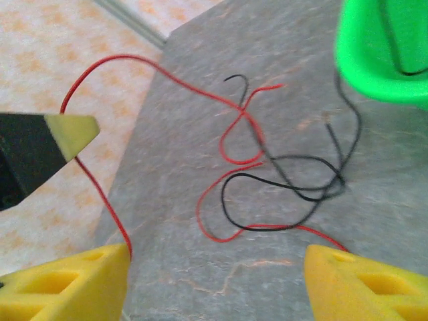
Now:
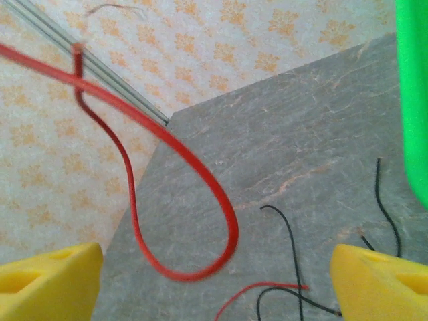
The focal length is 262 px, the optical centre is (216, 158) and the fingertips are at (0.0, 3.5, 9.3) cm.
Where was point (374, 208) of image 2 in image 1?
[333, 98]
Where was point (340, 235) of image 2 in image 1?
[301, 125]
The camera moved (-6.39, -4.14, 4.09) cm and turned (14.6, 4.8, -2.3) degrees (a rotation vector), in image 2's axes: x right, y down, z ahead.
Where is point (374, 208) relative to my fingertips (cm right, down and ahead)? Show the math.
Match in image 1: (333, 98)
Lens distortion: small
Without the rotation = (333, 98) rotated by (-14.6, -4.8, 2.3) degrees = (306, 171)
Shift in x = 306 − 374 = -68 px
Pixels from centre = 306 − 216 = 90 px
Depth = (focal length × move right − pixels from centre × move ahead) / shift = (262 × (-6.39) − 90 × 4.09) / (-68) = (-1674.18 − 368.1) / (-68) = -2042.28 / (-68) = 30.0 cm
Right of the camera ≈ 18.2 cm
Down from the camera ≈ 5.9 cm
Offset = (right, down, depth) − fingertips = (18.2, 5.9, 30.0) − (0.0, 3.5, 9.3) = (18.2, 2.4, 20.7) cm
Between the fingers? no
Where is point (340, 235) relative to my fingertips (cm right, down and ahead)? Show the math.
Match in image 1: (301, 125)
Lens distortion: small
Without the rotation = (301, 125) rotated by (-14.6, -4.8, 2.3) degrees = (277, 195)
Shift in x = 277 − 340 = -63 px
Pixels from centre = 277 − 216 = 61 px
Depth = (focal length × move right − pixels from centre × move ahead) / shift = (262 × (-6.39) − 61 × 4.09) / (-63) = (-1674.18 − 249.49) / (-63) = -1923.67 / (-63) = 30.5 cm
Right of the camera = (x − centre x) × depth / focal length = (340 − 216) × 30.5 / 262 = 14.4 cm
Down from the camera = (y − centre y) × depth / focal length = (235 − 158) × 30.5 / 262 = 9.0 cm
Offset = (right, down, depth) − fingertips = (14.4, 9.0, 30.5) − (0.0, 3.5, 9.3) = (14.4, 5.5, 21.2) cm
Between the fingers? no
